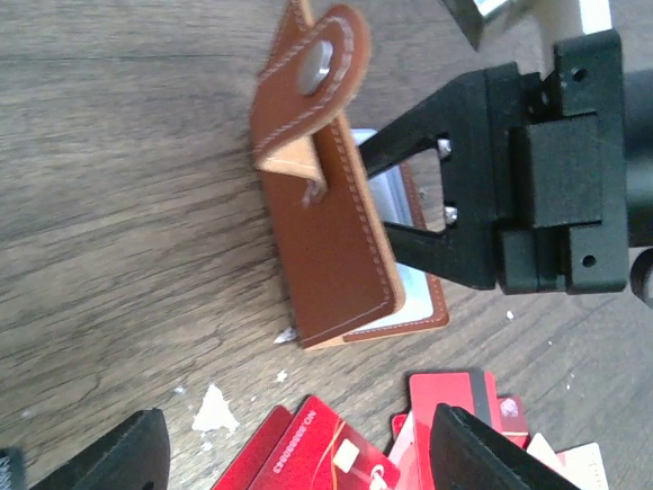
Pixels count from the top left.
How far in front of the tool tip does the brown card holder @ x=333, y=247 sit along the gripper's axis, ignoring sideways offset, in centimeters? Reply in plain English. The gripper's remaining advance to be level with the brown card holder @ x=333, y=247 is 5.6 cm.
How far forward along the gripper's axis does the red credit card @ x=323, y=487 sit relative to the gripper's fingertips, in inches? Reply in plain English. Projected onto the approach axis, the distance from the fingertips to the red credit card @ x=323, y=487 comes to 1.9 in.
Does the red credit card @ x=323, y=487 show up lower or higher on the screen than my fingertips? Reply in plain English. In the photo, the red credit card @ x=323, y=487 appears lower than the fingertips.
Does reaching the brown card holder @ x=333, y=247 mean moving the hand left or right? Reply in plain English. The brown card holder @ x=333, y=247 lies to the gripper's right.
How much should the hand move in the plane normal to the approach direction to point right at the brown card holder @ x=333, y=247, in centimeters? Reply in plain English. The alignment correction needed for the brown card holder @ x=333, y=247 in the end effector's frame is 1.1 cm right and 2.2 cm up.
